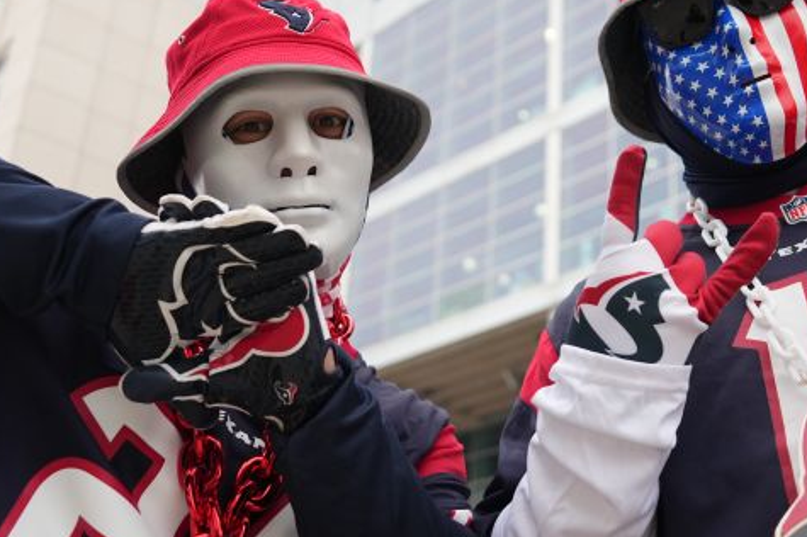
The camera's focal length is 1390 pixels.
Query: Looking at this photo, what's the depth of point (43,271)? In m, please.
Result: 1.095 meters.
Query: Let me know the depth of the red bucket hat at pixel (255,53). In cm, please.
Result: 136.8 centimeters.
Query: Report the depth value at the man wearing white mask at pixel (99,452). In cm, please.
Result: 119.9 centimeters.
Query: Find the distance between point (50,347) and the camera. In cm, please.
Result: 122.8 centimeters.
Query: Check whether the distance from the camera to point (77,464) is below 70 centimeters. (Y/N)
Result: N.
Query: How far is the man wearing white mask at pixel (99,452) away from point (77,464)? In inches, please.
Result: 0.8 inches.
